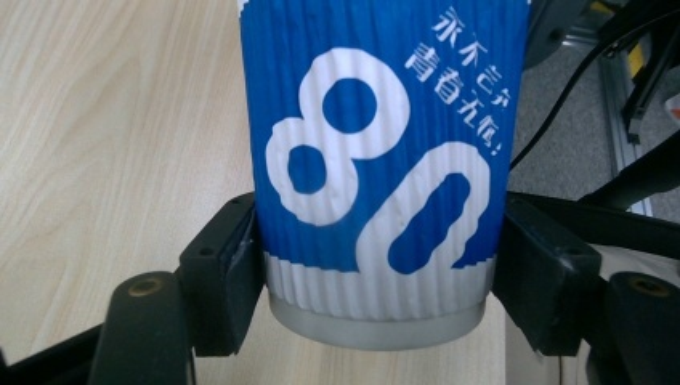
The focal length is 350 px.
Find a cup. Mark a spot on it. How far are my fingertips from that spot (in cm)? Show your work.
Where the fingertips would meet: at (369, 215), depth ≈ 11.4 cm
Cup: at (384, 76), depth ≈ 6.0 cm
Forward = object depth - fingertip depth = 6.0 - 11.4 = -5.4 cm
Right of the fingertips ≈ -0.2 cm
Down from the fingertips ≈ -2.8 cm
Straight-line distance = sqrt(forward^2 + right^2 + down^2) = sqrt((-5.4)^2 + (-0.2)^2 + (-2.8)^2) = 6.1 cm
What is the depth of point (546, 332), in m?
0.071
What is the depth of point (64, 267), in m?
0.175
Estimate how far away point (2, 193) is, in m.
0.183
